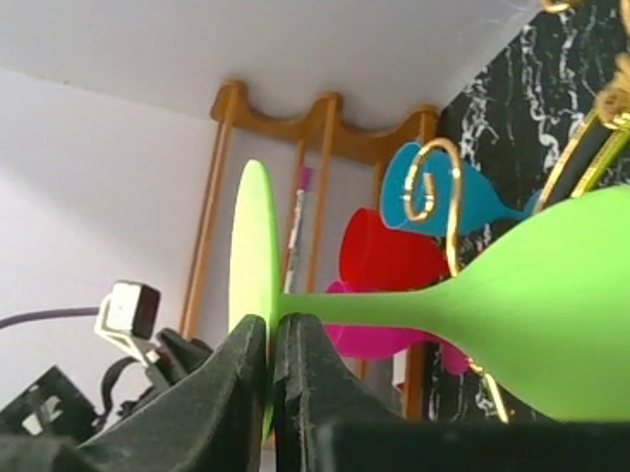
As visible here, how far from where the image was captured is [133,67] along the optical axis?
972 mm

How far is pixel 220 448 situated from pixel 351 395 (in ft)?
0.066

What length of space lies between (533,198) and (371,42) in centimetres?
31.7

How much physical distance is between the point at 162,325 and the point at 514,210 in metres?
0.491

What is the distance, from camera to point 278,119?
104.8 centimetres

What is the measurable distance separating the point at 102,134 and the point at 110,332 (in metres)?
0.561

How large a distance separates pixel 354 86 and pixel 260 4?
0.621 feet

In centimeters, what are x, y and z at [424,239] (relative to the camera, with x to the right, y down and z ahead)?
(11.5, 0.4, 71.1)

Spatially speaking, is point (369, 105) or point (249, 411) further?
point (369, 105)

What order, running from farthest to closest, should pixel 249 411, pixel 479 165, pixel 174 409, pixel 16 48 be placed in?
pixel 16 48 → pixel 479 165 → pixel 249 411 → pixel 174 409

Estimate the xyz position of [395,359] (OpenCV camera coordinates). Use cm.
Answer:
(10.7, 16.4, 89.4)

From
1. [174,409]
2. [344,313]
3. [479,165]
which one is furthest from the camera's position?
[479,165]

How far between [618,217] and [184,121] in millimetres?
923

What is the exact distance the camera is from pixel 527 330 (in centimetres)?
17.7

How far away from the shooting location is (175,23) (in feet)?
2.907

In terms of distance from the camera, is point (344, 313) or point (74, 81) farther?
point (74, 81)

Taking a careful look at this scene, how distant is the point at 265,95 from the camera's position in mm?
1005

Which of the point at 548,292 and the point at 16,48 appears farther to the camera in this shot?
the point at 16,48

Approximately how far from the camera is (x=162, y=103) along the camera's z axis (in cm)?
103.9

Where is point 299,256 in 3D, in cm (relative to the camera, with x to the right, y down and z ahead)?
(-2.2, 2.9, 95.9)

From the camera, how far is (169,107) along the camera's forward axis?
1.045m

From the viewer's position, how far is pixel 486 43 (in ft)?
2.811

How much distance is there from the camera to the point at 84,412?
0.489m
